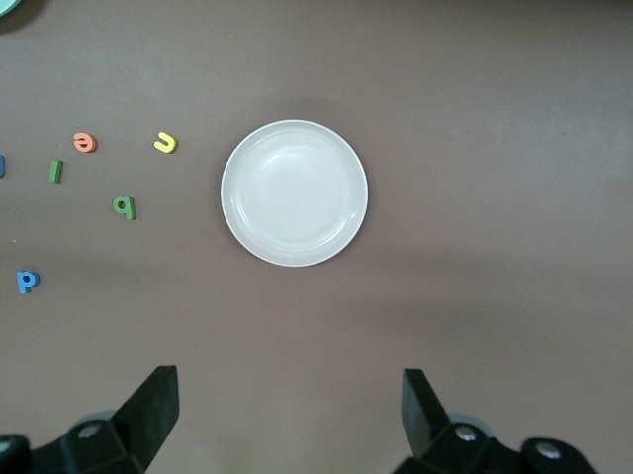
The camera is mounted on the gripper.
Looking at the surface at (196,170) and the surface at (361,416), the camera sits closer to the surface at (196,170).
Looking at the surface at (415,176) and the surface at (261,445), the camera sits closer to the surface at (415,176).
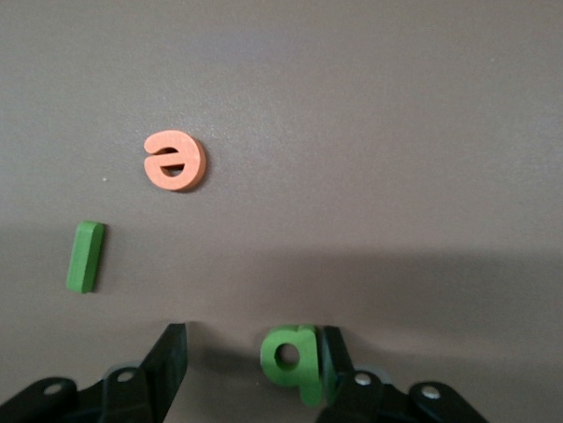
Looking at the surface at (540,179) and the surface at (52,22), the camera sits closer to the surface at (540,179).
